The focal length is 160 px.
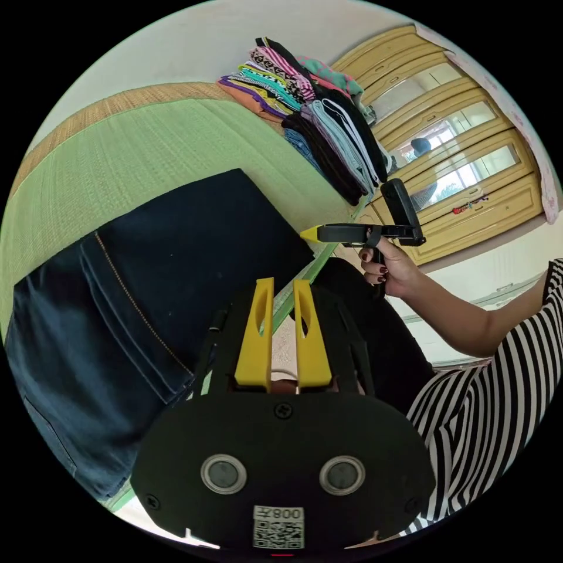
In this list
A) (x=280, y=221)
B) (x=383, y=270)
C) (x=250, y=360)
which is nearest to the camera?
(x=250, y=360)

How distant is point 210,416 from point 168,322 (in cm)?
20.2

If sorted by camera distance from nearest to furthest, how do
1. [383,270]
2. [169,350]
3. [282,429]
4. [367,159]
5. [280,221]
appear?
[282,429]
[169,350]
[383,270]
[280,221]
[367,159]

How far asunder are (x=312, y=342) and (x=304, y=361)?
1.2 centimetres

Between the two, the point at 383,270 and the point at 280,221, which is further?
the point at 280,221

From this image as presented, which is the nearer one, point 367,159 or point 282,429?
point 282,429

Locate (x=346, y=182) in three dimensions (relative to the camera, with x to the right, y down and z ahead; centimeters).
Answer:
(24.7, -41.7, 56.3)

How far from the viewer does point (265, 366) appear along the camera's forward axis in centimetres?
6.8

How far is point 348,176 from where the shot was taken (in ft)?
1.823

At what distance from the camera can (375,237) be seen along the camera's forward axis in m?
0.226

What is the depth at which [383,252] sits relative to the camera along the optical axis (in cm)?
23.3

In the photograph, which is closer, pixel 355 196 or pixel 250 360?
pixel 250 360

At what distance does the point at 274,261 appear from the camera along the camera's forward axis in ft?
1.026

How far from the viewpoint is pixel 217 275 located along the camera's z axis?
0.817 feet

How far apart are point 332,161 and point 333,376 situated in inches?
28.61

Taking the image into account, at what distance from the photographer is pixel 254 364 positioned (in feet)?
0.223

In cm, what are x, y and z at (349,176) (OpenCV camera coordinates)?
(26.1, -44.5, 55.5)

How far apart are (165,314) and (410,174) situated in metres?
1.945

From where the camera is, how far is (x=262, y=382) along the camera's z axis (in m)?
0.062

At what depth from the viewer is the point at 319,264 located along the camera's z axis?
376 millimetres

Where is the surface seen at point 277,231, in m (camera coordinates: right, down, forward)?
(-0.018, -0.115, 0.338)

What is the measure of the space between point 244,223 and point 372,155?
61.0cm

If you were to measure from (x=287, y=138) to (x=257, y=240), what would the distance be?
599 millimetres
